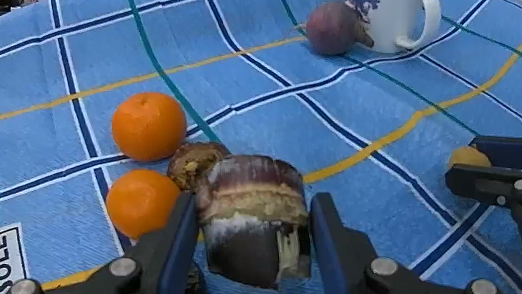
the small orange fruit at (147, 122) est. width ... 4.6 centimetres
depth at the small orange fruit at (147, 122) ... 19.3 centimetres
